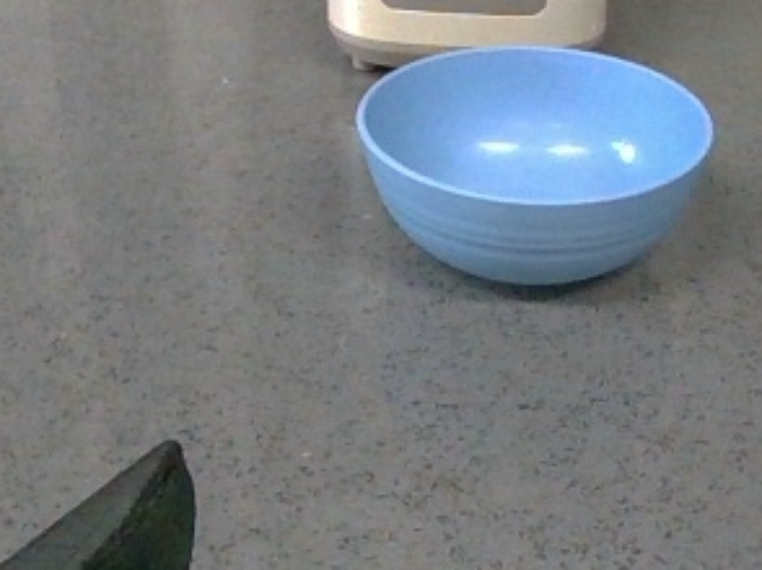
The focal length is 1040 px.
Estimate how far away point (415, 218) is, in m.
0.366
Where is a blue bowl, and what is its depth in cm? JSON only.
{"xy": [537, 159], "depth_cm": 45.4}
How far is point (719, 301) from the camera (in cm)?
39.6
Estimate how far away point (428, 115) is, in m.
0.436
